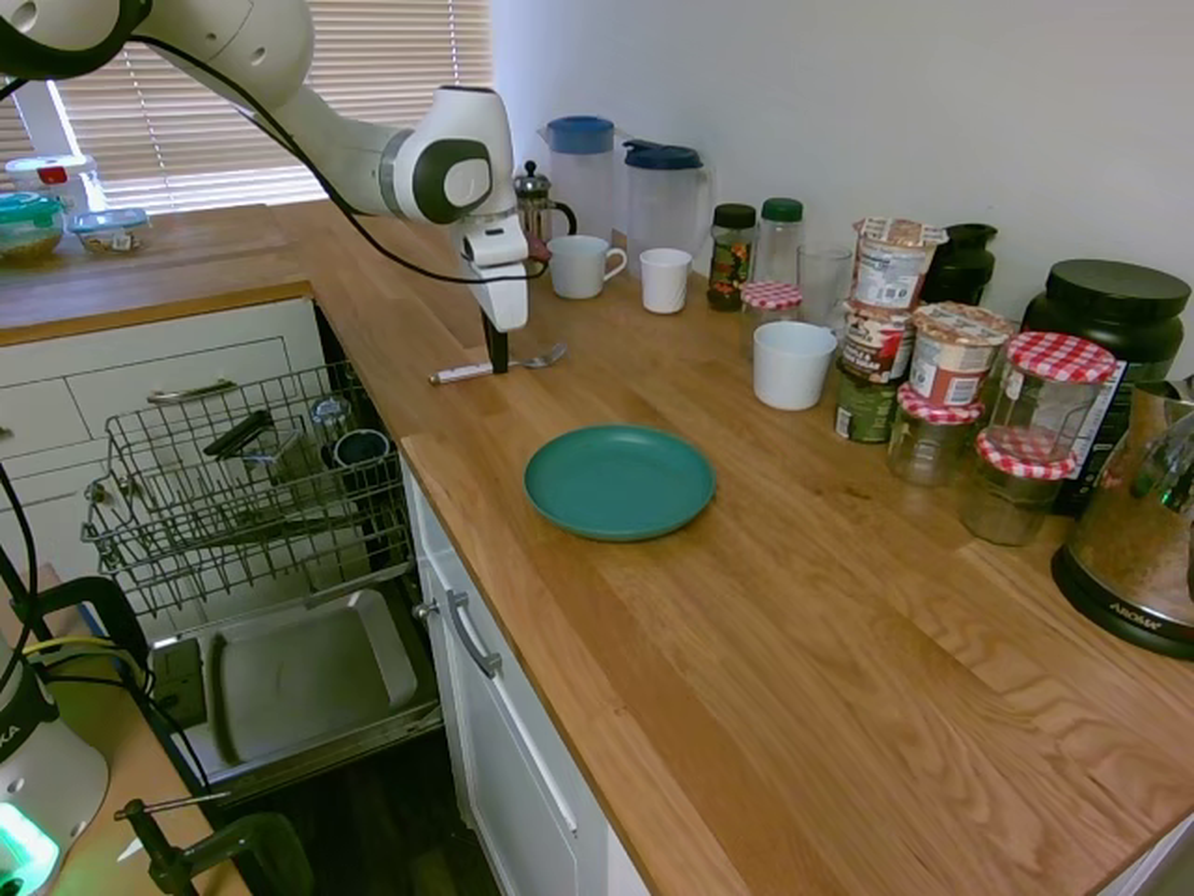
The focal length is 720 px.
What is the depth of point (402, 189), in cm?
72.9
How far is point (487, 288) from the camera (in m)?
0.819
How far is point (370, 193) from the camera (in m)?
0.756
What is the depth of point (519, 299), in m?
0.834
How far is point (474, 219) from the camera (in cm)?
82.5
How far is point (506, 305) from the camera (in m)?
0.832
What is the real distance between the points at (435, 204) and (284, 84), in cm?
19.0
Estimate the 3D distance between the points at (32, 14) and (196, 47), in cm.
15.2
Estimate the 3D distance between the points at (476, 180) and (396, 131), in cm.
9.4
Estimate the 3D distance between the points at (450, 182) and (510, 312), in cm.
16.1
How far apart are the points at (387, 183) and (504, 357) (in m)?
0.285
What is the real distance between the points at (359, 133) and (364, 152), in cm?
3.1
